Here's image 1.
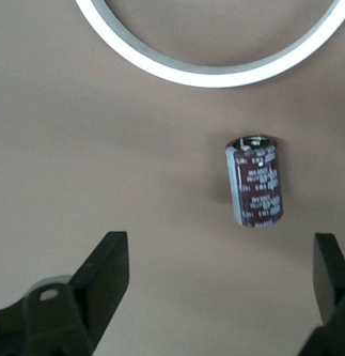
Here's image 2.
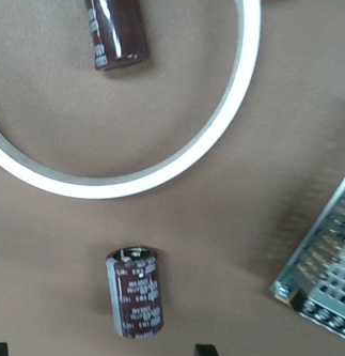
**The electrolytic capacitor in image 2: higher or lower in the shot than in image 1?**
lower

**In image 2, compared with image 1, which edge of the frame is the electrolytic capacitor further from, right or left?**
right

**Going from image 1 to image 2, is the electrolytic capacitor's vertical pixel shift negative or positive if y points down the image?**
positive

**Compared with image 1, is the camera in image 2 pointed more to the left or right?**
right

